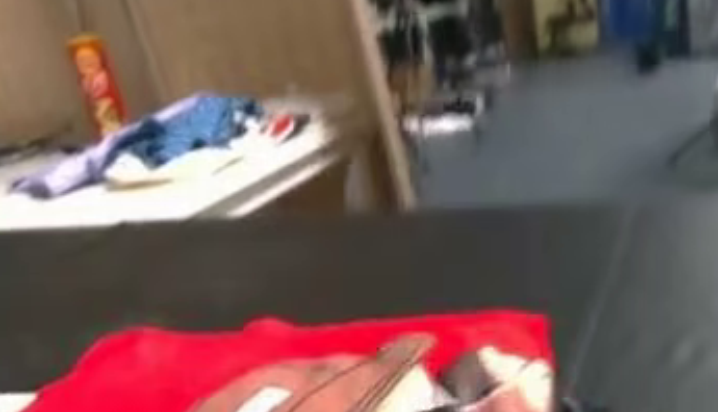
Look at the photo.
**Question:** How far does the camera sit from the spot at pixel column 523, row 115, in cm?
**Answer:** ~483.0 cm

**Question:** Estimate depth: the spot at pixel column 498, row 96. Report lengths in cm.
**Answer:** ~570.3 cm

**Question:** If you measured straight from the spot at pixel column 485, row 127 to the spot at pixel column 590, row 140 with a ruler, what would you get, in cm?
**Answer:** ~97.6 cm

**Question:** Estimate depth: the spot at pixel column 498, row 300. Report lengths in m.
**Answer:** ~0.425 m

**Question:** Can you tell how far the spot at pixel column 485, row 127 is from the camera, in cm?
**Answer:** ~471.2 cm

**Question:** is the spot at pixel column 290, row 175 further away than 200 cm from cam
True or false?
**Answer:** False

